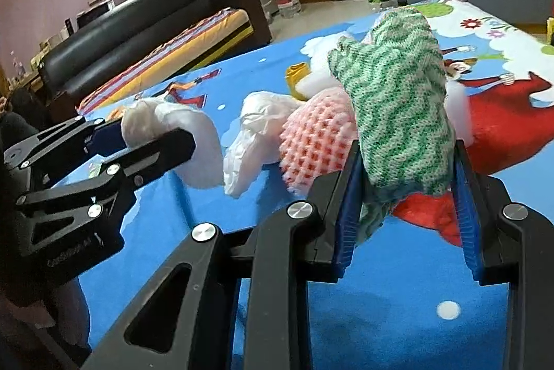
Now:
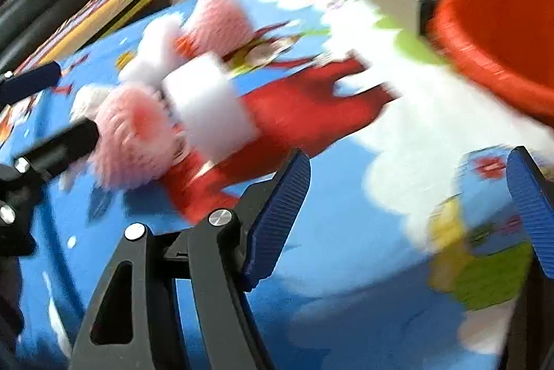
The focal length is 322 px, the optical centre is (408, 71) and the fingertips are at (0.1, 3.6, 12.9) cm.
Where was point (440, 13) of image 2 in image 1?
out of view
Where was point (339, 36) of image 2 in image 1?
[514, 60]
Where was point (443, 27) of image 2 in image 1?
out of view
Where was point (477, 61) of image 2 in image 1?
out of view
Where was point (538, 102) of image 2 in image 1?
out of view
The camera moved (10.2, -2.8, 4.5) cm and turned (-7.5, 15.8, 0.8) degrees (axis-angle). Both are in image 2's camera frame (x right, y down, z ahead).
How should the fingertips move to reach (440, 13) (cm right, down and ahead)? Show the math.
In image 1: out of view, so can't triangulate
Depth by eye ≈ 32.4 cm
Right of the camera = (x - centre x) × depth / focal length = (440 - 408) × 32.4 / 322 = 3.2 cm
Down from the camera = (y - centre y) × depth / focal length = (13 - 71) × 32.4 / 322 = -5.8 cm
From the fingertips = (right, down, depth) - fingertips = (3.2, -5.8, 32.4) - (0.1, 3.6, 12.9) = (3.1, -9.4, 19.5) cm
Between the fingers? no
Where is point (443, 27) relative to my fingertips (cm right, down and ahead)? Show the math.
In image 1: out of view, so can't triangulate
Depth by eye ≈ 30.8 cm
Right of the camera = (x - centre x) × depth / focal length = (443 - 408) × 30.8 / 322 = 3.3 cm
Down from the camera = (y - centre y) × depth / focal length = (27 - 71) × 30.8 / 322 = -4.2 cm
From the fingertips = (right, down, depth) - fingertips = (3.3, -4.2, 30.8) - (0.1, 3.6, 12.9) = (3.2, -7.8, 17.9) cm
Between the fingers? no
